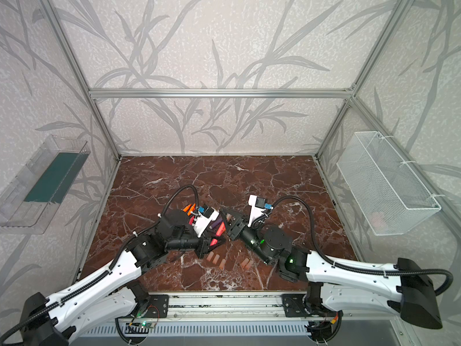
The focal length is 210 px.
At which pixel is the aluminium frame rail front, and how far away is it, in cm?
(183, 306), 76.6 cm
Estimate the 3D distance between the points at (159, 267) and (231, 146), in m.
0.742
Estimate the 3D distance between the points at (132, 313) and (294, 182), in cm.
91.6
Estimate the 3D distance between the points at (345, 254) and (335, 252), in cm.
3.9
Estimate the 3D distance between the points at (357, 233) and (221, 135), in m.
0.812
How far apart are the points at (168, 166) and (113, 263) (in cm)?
75.1
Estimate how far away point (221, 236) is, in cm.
66.6
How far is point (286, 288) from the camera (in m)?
0.794
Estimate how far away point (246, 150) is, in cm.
126.7
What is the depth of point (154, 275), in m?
0.821
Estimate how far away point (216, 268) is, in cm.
84.0
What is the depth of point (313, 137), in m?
1.197
